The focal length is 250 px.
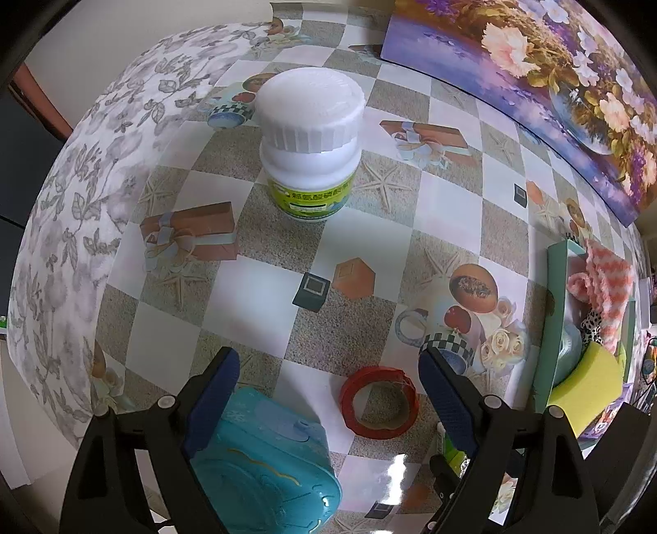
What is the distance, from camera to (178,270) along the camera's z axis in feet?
0.572

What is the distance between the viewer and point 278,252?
0.181 metres

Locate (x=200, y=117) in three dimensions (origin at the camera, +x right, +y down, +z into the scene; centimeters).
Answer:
(-13.4, -17.4, 19.9)

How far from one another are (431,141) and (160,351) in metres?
0.308

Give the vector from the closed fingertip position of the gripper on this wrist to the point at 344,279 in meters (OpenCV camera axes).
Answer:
(0.013, -0.037, 0.049)

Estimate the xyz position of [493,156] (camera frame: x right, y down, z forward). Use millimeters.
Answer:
(184, -139, 208)

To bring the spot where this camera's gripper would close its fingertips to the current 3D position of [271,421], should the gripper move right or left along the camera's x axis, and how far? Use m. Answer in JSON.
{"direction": "left", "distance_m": 0.030}

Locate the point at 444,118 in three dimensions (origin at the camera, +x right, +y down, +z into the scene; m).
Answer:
(0.130, -0.181, 0.213)

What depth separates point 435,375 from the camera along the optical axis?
9.4 centimetres

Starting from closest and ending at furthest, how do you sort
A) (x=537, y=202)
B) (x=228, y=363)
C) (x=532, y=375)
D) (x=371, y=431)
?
(x=228, y=363)
(x=371, y=431)
(x=532, y=375)
(x=537, y=202)

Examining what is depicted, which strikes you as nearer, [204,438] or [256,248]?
[204,438]

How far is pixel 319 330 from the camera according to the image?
17.4 centimetres

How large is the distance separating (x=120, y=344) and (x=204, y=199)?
0.148 metres

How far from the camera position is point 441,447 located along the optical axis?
0.524 ft

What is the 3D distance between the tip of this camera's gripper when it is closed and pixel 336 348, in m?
0.044

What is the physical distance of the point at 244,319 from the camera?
0.172 metres

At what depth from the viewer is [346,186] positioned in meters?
0.141

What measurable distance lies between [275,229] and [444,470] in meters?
0.222

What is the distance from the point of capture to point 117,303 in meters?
0.166

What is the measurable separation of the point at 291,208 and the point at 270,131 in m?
0.068

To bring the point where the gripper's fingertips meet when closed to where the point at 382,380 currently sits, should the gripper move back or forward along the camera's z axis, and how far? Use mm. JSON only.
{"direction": "forward", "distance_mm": 25}

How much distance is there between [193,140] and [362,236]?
19.0cm

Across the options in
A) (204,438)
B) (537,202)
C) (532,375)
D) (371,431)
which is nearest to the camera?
(204,438)

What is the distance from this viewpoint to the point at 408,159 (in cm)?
20.0

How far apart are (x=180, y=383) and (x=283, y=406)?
85 mm

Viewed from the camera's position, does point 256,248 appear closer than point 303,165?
No

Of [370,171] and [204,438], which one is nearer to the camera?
[204,438]
